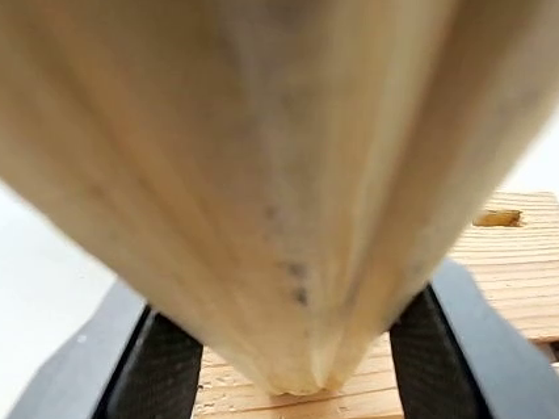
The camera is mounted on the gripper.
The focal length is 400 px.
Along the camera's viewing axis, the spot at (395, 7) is 4 centimetres out.
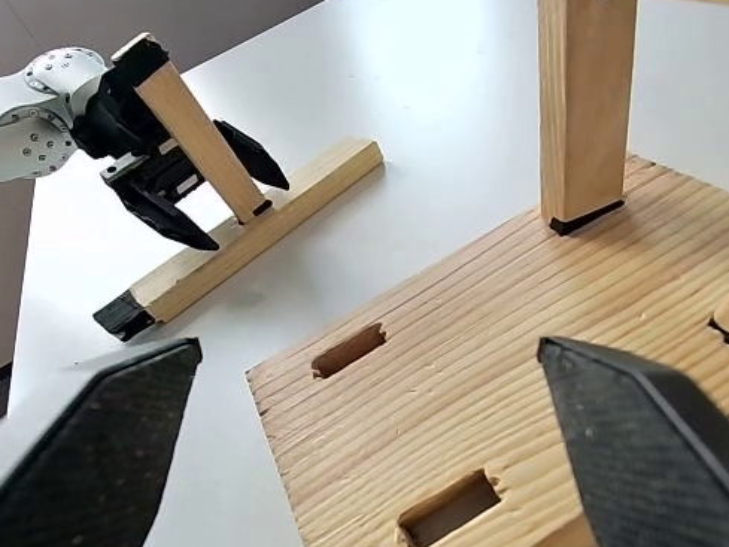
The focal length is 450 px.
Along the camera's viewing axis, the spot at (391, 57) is 52 centimetres out.
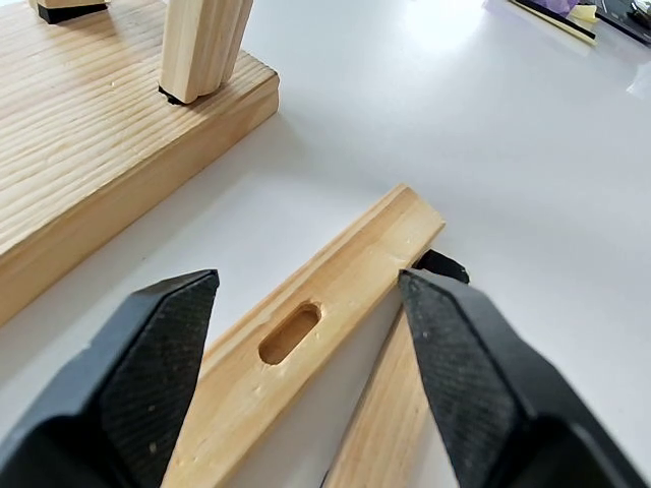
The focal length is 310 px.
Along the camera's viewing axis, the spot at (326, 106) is 22 centimetres out.
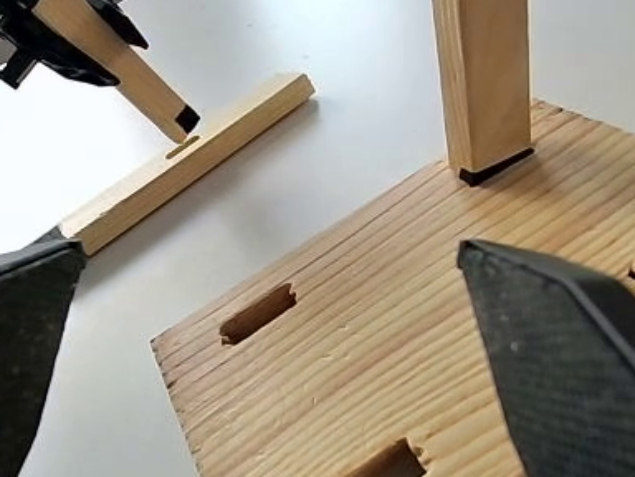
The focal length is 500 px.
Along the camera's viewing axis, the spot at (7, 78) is 31 centimetres out.
